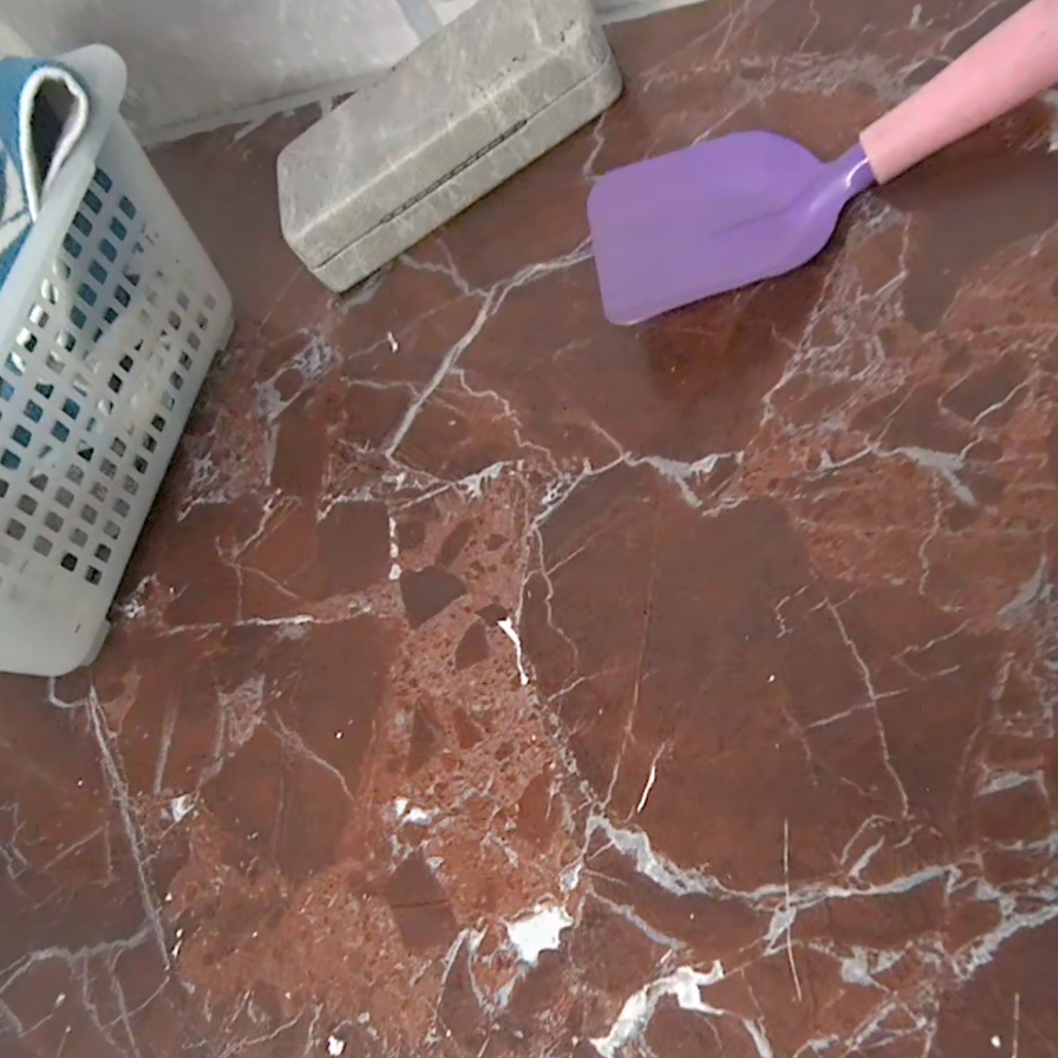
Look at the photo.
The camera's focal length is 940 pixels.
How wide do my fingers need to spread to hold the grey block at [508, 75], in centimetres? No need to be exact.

Probably around 7 cm.

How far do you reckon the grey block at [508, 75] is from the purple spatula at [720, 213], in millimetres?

It comes to 126 mm.

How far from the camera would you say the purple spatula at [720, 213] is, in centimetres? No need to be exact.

Close to 33 cm.

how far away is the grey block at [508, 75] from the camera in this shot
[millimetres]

It's roughly 385 mm from the lens.

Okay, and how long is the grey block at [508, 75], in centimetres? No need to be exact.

Around 16 cm long.

